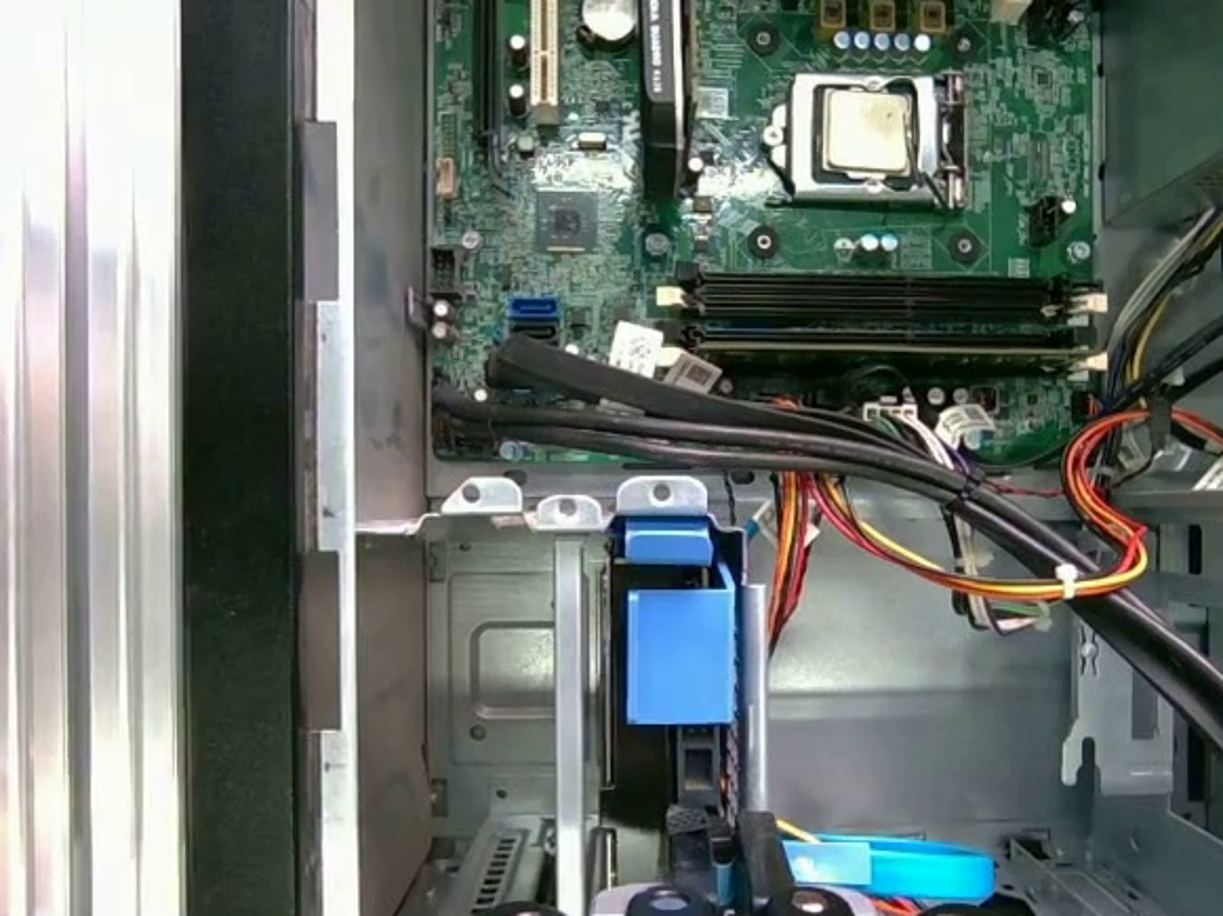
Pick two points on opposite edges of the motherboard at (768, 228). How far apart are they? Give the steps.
Physical size ≈ 24.5 cm
Edges: (432, 228), (1091, 228)
Size in the image = 1091 - 432 = 659 px
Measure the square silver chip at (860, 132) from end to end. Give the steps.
Physical size ≈ 3.2 cm
Edges: (824, 130), (913, 135)
Size in the image = √((913 - 824)² + (135 - 130)²) = 89 px
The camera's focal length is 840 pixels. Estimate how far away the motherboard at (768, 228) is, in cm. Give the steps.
Distance = focal length · physical size / size in the image = 840 · 24.5 / 659 = 31.2 cm
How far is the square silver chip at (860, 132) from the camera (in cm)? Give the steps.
Distance = focal length · physical size / size in the image = 840 · 3.2 / 89 = 30.2 cm
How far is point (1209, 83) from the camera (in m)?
0.262
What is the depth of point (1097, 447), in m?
0.298
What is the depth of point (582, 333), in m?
0.301
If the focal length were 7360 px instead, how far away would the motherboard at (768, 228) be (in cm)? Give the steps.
Distance = focal length · physical size / size in the image = 7360 · 24.5 / 659 = 273.6 cm
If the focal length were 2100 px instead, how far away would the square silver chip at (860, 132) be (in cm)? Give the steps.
Distance = focal length · physical size / size in the image = 2100 · 3.2 / 89 = 75.5 cm
